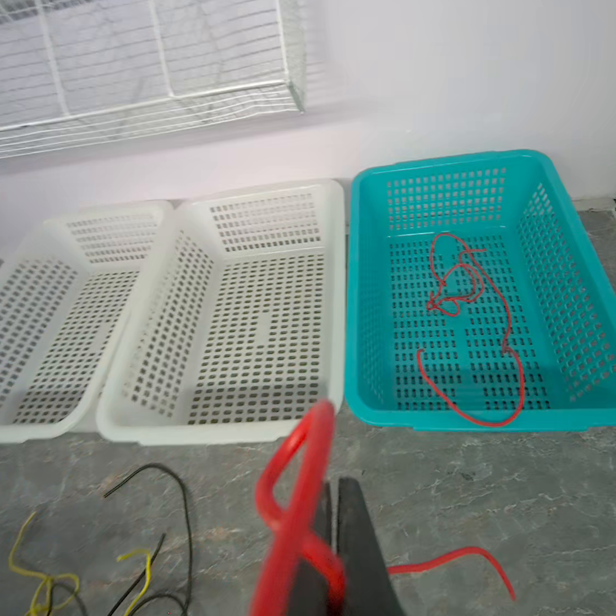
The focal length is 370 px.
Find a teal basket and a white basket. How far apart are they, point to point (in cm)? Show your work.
Teal basket: pixel (491, 197), depth ≈ 53.9 cm
White basket: pixel (227, 360), depth ≈ 51.4 cm
Gap across the image ≈ 43.5 cm
Depth gap = 53.9 - 51.4 = 2.5 cm
Total distance = sqrt(gap across the image^2 + depth gap^2) = sqrt(43.5^2 + 2.5^2) = 43.6 cm
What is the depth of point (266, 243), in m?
0.608
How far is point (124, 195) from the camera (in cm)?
63.7
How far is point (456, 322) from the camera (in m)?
0.486
